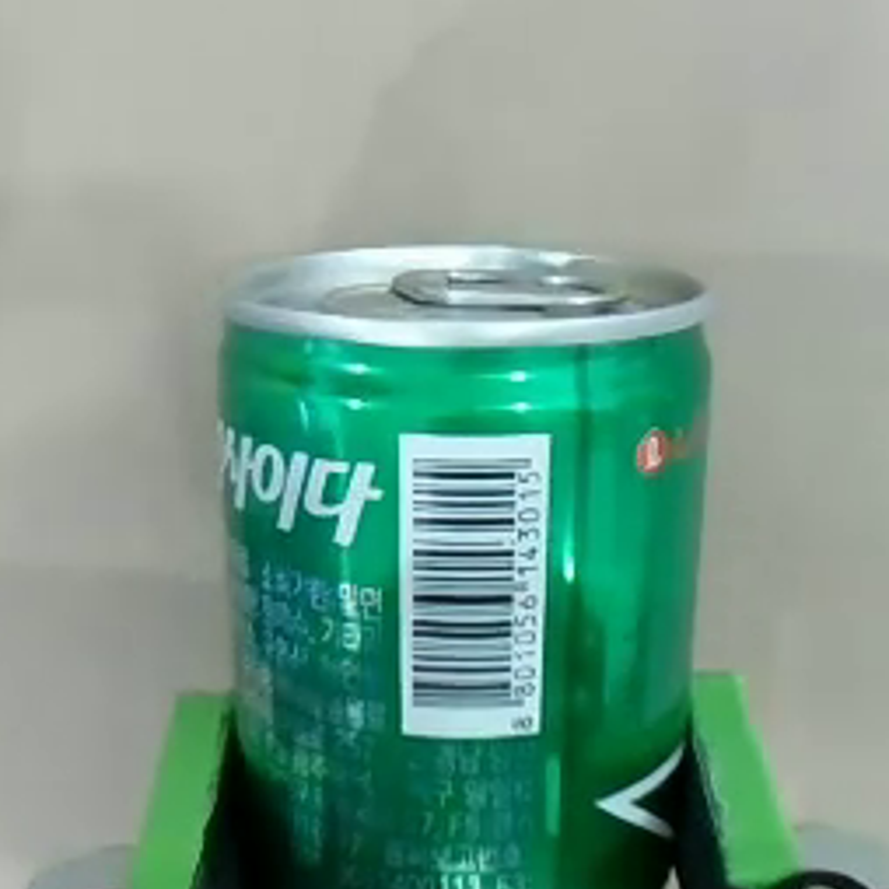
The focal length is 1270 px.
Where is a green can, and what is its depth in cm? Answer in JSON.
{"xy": [463, 432], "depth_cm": 11.1}
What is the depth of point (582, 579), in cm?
11.6
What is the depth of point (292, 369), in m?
0.114
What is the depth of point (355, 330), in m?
0.112
